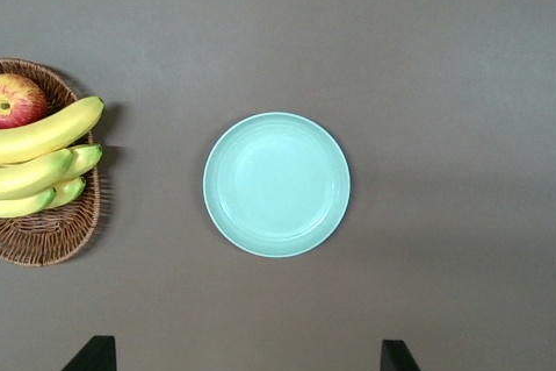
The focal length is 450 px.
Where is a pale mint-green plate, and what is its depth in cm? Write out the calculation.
Location: (276, 186)
Endpoints: (203, 185), (351, 185)
Apparent size = 351 - 203 = 148 px
Physical size ~ 20.0 cm
Distance from the camera = focal length * physical size / apparent size = 450 * 20.0 / 148 = 60.8 cm
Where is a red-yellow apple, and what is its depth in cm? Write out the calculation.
Location: (11, 100)
Endpoints: (4, 73), (18, 126)
Apparent size = sqrt((18 - 4)**2 + (126 - 73)**2) = 55 px
Physical size ~ 6.5 cm
Distance from the camera = focal length * physical size / apparent size = 450 * 6.5 / 55 = 53.2 cm
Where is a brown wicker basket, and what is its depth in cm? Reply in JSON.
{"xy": [37, 238], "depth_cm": 63.9}
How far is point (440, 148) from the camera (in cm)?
62.1
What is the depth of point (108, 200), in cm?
63.9
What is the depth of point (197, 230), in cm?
64.6
